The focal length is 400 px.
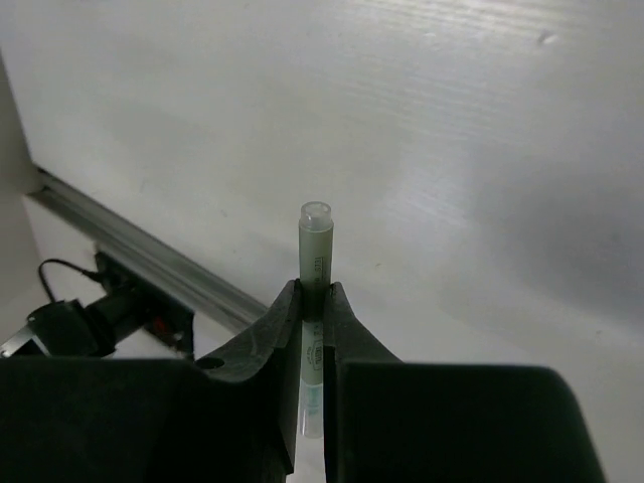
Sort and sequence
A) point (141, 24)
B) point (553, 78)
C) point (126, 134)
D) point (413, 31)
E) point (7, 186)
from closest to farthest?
point (553, 78), point (413, 31), point (141, 24), point (126, 134), point (7, 186)

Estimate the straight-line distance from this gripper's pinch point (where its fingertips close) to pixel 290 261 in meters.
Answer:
0.21

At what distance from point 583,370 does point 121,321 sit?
1.605 ft

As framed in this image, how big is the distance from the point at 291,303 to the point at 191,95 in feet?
0.94

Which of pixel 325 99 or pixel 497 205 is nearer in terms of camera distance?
pixel 497 205

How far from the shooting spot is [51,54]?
0.43 m

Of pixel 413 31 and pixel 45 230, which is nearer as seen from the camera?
pixel 413 31

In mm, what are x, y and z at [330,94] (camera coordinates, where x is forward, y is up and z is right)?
(265, 97, 0)

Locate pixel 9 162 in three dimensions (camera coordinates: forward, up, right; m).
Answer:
(0.592, 0.115, -0.487)

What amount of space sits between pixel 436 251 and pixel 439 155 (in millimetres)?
66

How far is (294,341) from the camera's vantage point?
0.288 feet

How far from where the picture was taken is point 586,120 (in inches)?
7.64

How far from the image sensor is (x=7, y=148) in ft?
1.91

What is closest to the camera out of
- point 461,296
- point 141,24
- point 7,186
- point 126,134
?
point 461,296

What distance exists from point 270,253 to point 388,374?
0.34 m

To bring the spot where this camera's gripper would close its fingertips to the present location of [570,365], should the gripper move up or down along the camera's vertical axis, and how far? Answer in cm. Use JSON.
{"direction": "down", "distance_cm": 6.3}

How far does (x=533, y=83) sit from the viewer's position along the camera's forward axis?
7.88 inches

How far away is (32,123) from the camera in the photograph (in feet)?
1.72

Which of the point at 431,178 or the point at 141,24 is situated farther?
the point at 141,24

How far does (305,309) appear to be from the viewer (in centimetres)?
11.1

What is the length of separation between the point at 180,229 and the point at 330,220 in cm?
34.7

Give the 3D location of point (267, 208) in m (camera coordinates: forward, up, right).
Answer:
(0.344, 0.026, -0.055)

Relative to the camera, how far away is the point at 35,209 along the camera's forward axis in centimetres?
62.8

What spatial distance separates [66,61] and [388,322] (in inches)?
17.03

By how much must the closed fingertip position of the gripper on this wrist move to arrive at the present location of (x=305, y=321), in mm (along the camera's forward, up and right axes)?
(-43, -3, -1)

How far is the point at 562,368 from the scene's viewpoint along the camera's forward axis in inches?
10.01

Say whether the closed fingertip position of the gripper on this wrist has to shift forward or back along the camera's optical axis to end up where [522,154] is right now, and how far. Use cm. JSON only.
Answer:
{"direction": "forward", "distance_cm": 6.7}
